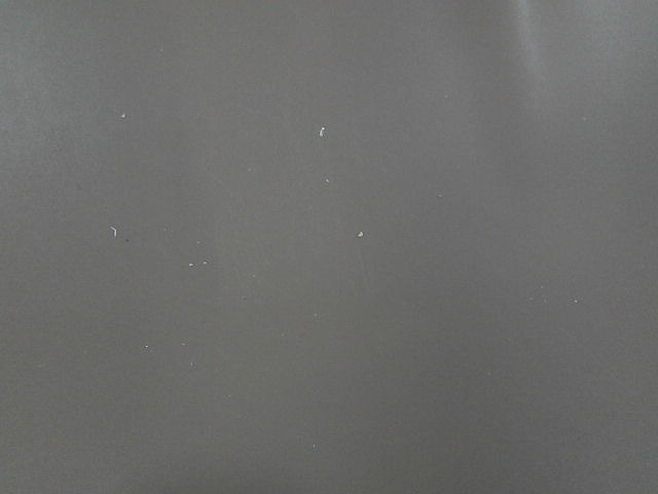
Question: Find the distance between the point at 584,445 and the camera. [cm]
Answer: 31.6 cm

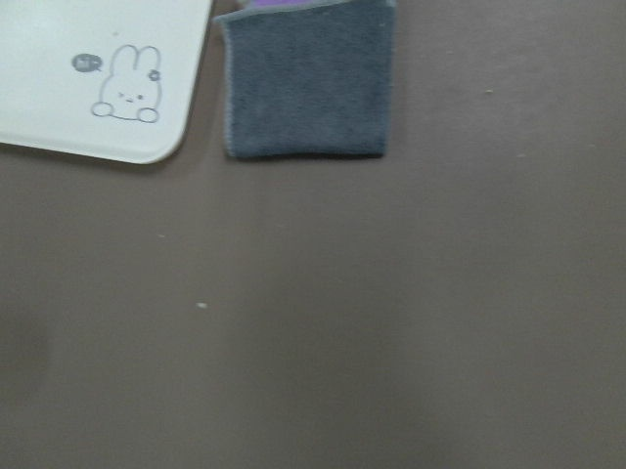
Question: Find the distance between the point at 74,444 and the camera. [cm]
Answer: 35.5 cm

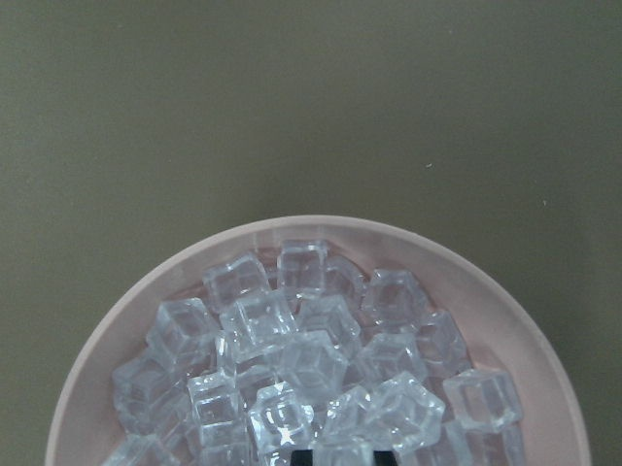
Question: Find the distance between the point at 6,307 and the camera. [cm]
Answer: 26.6 cm

